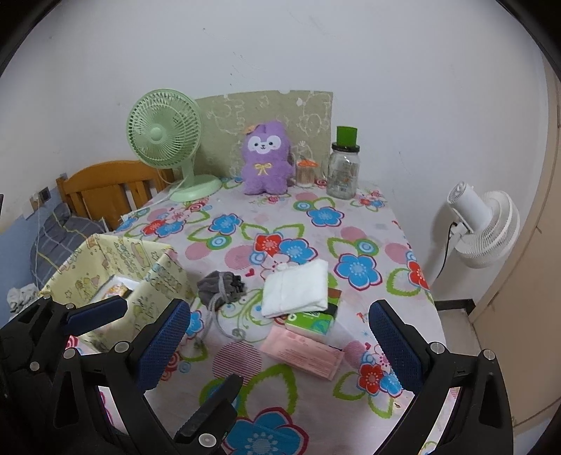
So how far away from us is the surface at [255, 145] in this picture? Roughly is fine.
55 centimetres.
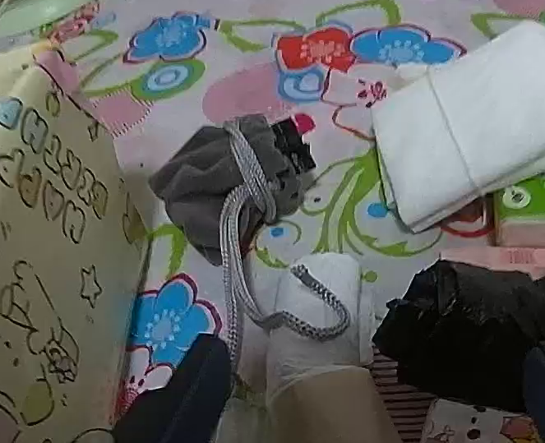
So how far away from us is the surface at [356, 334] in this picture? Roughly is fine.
15 centimetres.
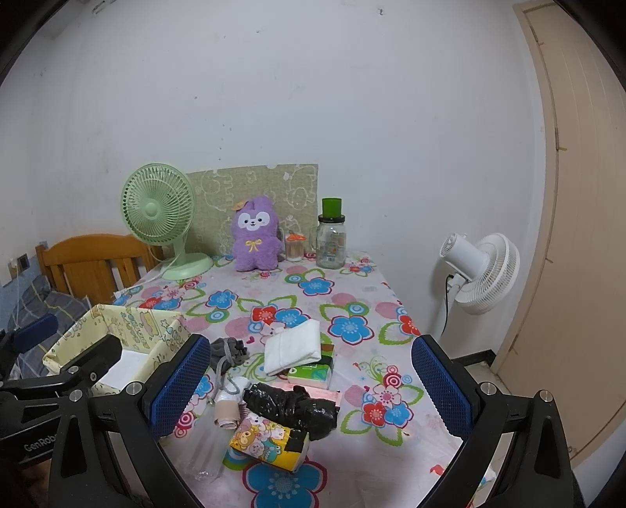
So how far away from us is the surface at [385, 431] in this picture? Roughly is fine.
23 centimetres.
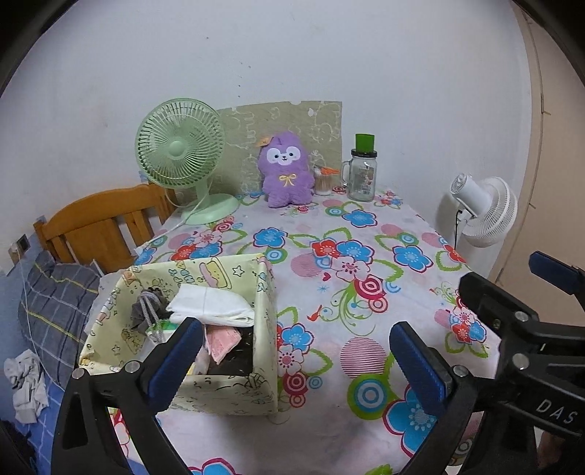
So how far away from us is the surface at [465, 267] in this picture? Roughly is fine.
35 centimetres.
